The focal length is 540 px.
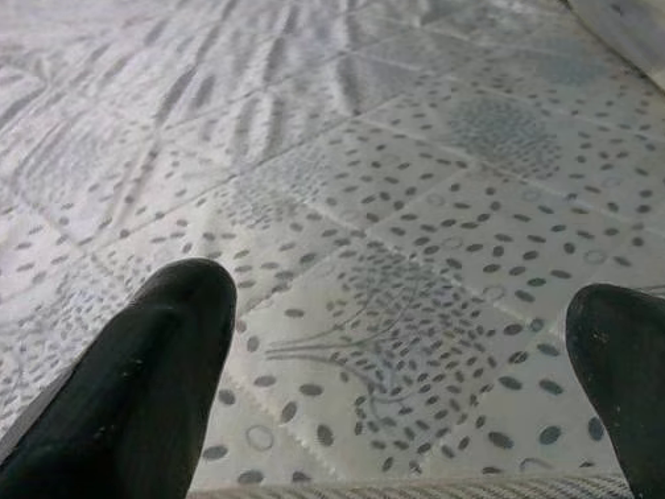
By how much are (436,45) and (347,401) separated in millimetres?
386

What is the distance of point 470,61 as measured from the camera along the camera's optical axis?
45.0 centimetres

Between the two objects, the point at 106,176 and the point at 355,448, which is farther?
the point at 106,176

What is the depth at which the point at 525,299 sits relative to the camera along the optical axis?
0.758ft

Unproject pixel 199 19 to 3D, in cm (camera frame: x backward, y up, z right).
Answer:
(-64.1, 26.8, -15.4)

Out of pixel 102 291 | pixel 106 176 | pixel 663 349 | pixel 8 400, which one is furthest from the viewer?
pixel 106 176

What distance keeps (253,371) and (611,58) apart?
390 mm

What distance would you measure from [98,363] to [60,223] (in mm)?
293

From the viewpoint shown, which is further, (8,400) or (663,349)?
(8,400)

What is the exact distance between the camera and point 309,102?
42.0 cm

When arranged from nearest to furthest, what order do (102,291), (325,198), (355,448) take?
(355,448)
(102,291)
(325,198)

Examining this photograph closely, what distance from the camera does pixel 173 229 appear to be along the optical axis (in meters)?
0.307

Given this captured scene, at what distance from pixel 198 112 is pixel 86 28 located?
13.52 inches

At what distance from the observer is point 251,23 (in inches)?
23.76

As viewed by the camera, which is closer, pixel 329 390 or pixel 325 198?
pixel 329 390

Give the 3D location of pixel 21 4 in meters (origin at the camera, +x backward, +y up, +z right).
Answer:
(-0.806, 0.350, -0.444)

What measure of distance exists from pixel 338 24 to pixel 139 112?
0.238 meters

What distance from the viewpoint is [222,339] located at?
0.101m

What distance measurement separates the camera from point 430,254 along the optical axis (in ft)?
0.861

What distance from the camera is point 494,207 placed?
286 mm

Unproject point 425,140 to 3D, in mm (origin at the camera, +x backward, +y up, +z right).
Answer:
(-351, 72, 61)

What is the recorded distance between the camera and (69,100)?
0.485m

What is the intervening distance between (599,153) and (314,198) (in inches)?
6.93
